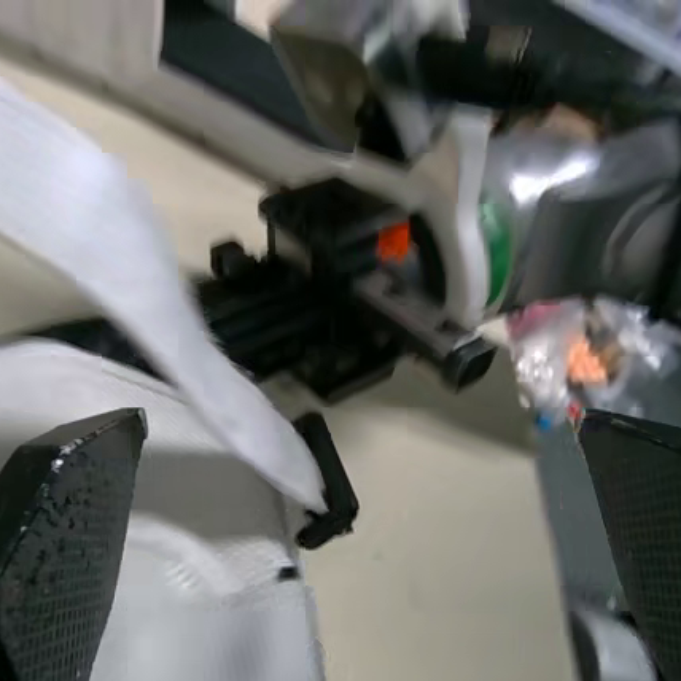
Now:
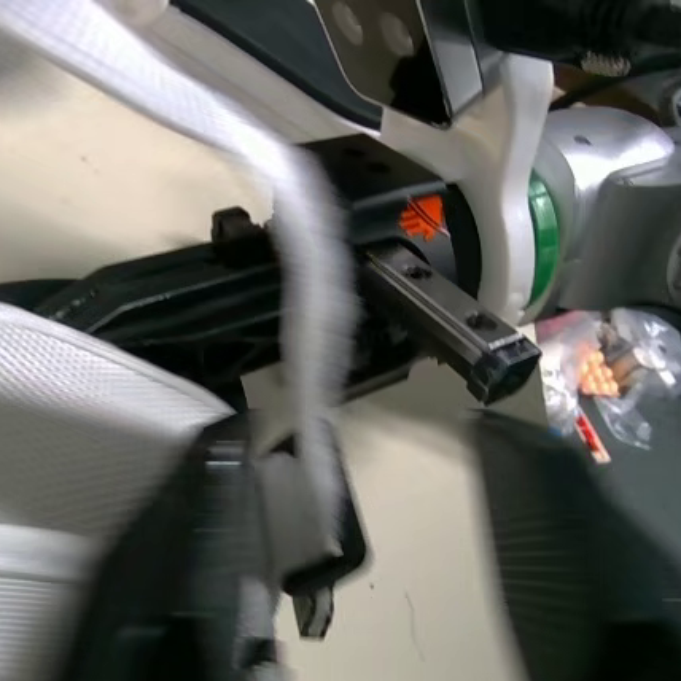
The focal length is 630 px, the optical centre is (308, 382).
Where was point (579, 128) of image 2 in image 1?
[517, 154]
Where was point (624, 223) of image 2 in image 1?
[563, 225]
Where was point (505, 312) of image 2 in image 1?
[467, 316]
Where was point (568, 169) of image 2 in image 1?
[510, 191]
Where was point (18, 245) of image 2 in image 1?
[47, 285]
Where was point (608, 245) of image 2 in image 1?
[552, 245]
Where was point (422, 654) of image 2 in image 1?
[424, 606]
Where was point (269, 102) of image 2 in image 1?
[251, 139]
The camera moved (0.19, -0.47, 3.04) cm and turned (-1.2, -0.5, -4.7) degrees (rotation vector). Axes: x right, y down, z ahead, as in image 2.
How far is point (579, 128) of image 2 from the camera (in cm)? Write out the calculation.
In image 1: (517, 154)
Lens distortion: small
Corrected for the turn = (517, 154) rotated by (1.2, 0.5, 4.7) degrees = (543, 157)
Disparity in x = 543 - 579 = -36 px
Pixels from centre = 543 - 308 = 235 px
Depth = (focal length × move right - pixels from centre × move ahead) / disparity = (630 × 0.19 - 235 × 3.04) / (-36) = (119.7 - 714.4) / (-36) = -594.7 / (-36) = 16.5 cm
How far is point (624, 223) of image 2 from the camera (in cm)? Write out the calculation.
In image 1: (563, 225)
Lens distortion: small
Corrected for the turn = (563, 225) rotated by (1.2, 0.5, 4.7) degrees = (583, 232)
Disparity in x = 583 - 624 = -41 px
Pixels from centre = 583 - 308 = 275 px
Depth = (focal length × move right - pixels from centre × move ahead) / disparity = (630 × 0.19 - 275 × 3.04) / (-41) = (119.7 - 836) / (-41) = -716.3 / (-41) = 17.5 cm
